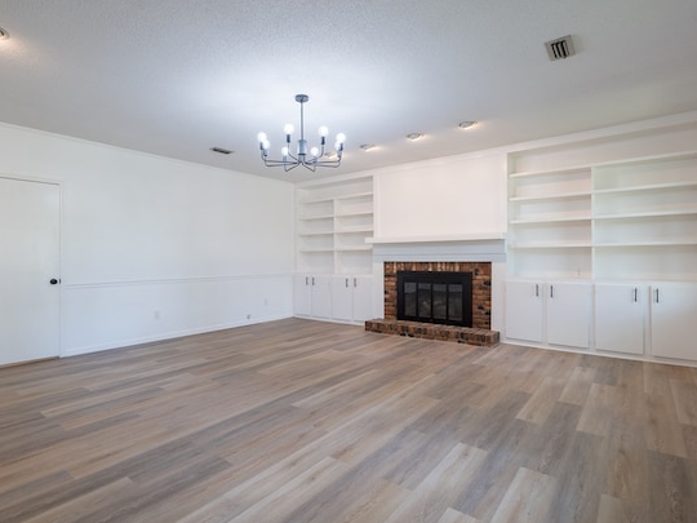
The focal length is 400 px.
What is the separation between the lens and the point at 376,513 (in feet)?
6.30

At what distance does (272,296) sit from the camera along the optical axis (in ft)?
24.8

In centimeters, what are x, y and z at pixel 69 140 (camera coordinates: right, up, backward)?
(-349, 151, -474)

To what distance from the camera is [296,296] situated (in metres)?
7.95

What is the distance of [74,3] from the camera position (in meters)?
2.24

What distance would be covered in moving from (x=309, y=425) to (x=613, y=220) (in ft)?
14.9

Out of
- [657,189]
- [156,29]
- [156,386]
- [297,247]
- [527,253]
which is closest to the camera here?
[156,29]

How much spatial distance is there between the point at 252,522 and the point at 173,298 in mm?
4694

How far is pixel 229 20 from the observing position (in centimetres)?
246

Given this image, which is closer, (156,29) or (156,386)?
(156,29)

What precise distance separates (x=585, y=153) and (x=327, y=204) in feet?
14.3

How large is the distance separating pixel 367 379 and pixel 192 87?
3136mm

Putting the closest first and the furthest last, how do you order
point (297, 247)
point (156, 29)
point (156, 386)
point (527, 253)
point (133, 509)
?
point (133, 509), point (156, 29), point (156, 386), point (527, 253), point (297, 247)

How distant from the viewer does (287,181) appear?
25.5 ft

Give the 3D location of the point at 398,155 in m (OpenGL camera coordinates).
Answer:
(0.72, 1.57, -5.98)

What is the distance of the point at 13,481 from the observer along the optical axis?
2090 mm

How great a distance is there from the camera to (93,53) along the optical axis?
2787mm

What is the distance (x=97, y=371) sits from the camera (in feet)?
13.5

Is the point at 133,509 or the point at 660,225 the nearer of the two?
the point at 133,509

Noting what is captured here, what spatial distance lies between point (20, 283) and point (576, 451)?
219 inches

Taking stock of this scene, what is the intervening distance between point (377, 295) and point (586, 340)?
3010mm

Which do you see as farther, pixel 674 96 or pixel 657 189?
pixel 657 189

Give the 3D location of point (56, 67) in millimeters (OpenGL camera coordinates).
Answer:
(-2293, 1517, -2973)
